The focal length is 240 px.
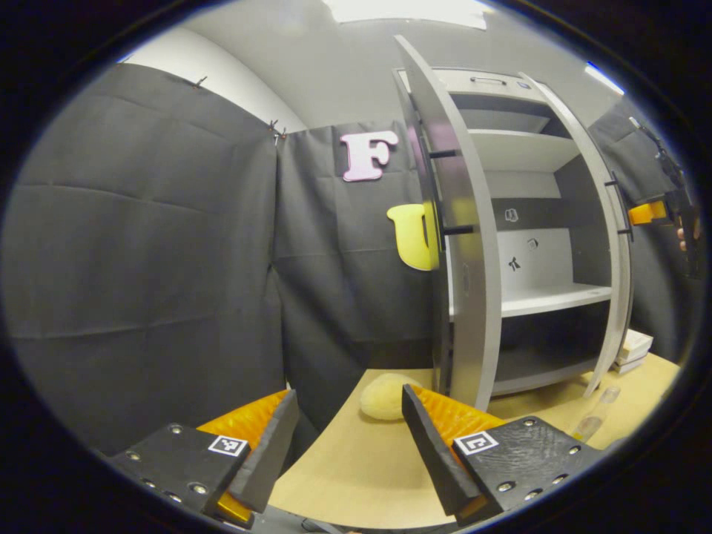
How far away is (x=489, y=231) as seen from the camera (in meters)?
0.196

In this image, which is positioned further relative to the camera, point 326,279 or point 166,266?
point 326,279

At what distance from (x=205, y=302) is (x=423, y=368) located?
93.1 cm

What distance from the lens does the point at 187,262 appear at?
26.31 inches

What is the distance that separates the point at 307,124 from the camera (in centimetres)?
248.6

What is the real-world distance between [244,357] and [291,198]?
860 millimetres

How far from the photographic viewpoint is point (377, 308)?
971mm

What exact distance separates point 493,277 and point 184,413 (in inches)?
37.84

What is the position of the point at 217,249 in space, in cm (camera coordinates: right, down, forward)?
(-52.6, -7.7, 79.4)

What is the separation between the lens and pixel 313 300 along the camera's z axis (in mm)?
1024

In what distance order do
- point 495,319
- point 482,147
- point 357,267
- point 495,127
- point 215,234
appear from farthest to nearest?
point 357,267, point 215,234, point 495,127, point 482,147, point 495,319

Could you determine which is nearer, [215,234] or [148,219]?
[148,219]

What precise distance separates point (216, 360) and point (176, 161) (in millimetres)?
856

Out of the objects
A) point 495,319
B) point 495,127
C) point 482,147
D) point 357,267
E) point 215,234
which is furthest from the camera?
point 357,267

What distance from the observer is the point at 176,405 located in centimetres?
48.7

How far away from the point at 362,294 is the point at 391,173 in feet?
2.106

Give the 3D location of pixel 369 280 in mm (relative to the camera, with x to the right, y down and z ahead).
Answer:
(57, 65, 984)

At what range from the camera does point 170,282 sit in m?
0.603

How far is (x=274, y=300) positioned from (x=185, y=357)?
1.686ft

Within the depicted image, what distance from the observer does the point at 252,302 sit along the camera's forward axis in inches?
36.28

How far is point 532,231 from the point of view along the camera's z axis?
648 millimetres

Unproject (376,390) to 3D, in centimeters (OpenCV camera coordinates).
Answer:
(6.0, 39.8, 59.0)

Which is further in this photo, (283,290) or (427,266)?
(283,290)
